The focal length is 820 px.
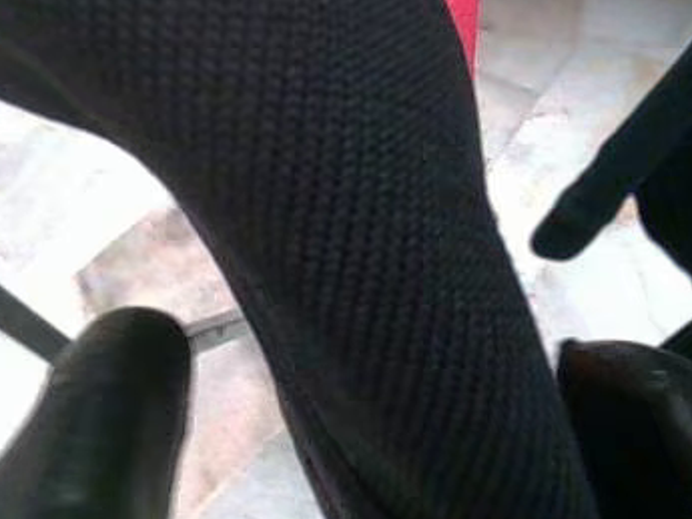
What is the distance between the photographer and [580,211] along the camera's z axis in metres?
0.360

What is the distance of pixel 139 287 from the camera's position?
2.981 feet

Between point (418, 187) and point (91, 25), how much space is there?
1.02 inches

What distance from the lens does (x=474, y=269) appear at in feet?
0.198

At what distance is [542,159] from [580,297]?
6.93 inches

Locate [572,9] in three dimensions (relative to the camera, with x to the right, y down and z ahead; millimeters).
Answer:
(287, -318, 1062)

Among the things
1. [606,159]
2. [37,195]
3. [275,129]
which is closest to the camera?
[275,129]

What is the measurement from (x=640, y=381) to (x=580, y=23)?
3.449 ft

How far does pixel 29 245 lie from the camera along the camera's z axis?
0.943m

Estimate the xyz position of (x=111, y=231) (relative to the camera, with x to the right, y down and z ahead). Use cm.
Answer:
(-27.4, -3.2, 94.6)

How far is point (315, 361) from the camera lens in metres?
0.061

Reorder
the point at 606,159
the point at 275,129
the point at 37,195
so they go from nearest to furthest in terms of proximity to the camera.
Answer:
the point at 275,129 → the point at 606,159 → the point at 37,195

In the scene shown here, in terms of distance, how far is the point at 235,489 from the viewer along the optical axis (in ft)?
2.593

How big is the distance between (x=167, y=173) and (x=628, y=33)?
1.072 m

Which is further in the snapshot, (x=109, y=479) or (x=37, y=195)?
(x=37, y=195)

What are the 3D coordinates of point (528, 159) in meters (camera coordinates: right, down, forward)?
(0.207, -0.114, 0.949)

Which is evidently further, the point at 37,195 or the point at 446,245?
the point at 37,195

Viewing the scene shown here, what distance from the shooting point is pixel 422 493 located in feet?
0.199

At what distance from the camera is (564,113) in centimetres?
98.0

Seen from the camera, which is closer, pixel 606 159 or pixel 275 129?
pixel 275 129

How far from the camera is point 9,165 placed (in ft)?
3.279

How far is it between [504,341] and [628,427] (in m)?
0.026

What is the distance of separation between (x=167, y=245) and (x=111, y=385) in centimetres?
87.9
